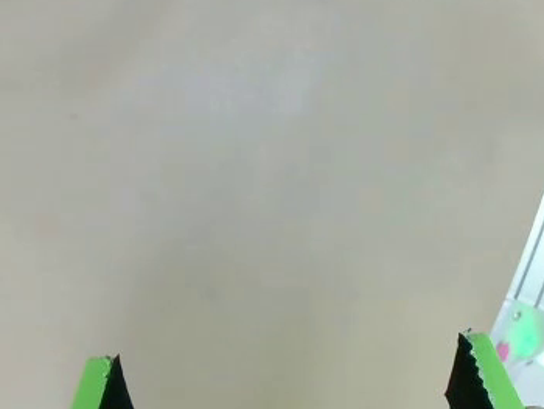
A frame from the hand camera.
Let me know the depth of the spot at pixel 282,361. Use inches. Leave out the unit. 15.2
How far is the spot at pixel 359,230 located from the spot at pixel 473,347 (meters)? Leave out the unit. 0.267
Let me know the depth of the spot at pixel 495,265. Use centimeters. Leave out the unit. 40.2
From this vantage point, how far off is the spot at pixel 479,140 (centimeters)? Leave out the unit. 39.4
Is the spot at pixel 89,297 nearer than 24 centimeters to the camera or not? No
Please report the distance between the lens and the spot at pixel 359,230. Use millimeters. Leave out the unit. 387
